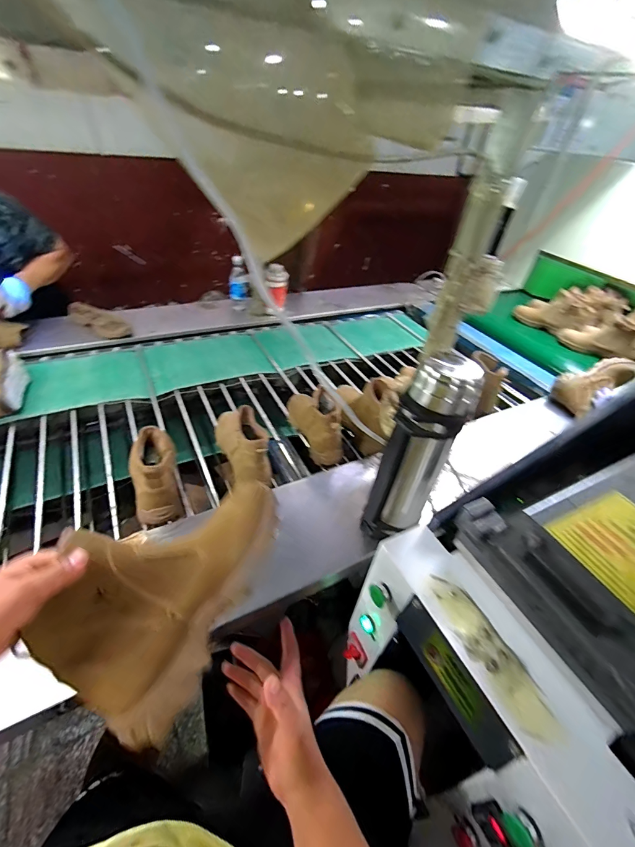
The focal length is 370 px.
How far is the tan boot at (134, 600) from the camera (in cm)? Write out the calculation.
Endpoints: (259, 481), (128, 748)
True size ~ 32.4 cm
Size in the image = sqrt((259 - 128)**2 + (748 - 481)**2) = 297 px
Depth = focal length * true size / size in the image = 370 * 32.4 / 297 = 40.4 cm
